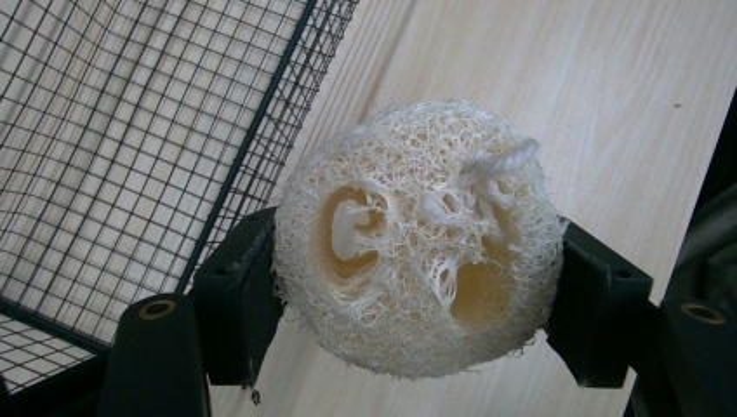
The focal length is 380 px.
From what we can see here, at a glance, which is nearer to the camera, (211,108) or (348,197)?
(348,197)

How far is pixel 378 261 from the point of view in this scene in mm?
68

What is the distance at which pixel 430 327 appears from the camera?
0.07 metres

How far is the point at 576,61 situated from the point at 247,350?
0.877 ft

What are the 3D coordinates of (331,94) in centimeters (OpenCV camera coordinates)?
(-2.4, -7.4, 24.4)

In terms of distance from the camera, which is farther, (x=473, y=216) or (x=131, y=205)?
(x=131, y=205)

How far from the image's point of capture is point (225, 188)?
16.0 cm

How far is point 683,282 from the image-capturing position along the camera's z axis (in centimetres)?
31.8

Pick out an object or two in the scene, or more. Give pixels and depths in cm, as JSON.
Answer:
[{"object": "loofah", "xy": [418, 238], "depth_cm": 6.5}]

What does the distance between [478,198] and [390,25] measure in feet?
0.72

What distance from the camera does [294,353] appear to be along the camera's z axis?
0.764ft

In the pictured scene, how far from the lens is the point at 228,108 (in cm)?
24.4

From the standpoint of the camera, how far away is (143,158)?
242 mm

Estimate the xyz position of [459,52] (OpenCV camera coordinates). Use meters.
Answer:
(0.060, -0.102, 0.247)

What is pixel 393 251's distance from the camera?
0.214 ft

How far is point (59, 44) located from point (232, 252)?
274 millimetres

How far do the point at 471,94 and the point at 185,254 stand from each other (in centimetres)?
21.0
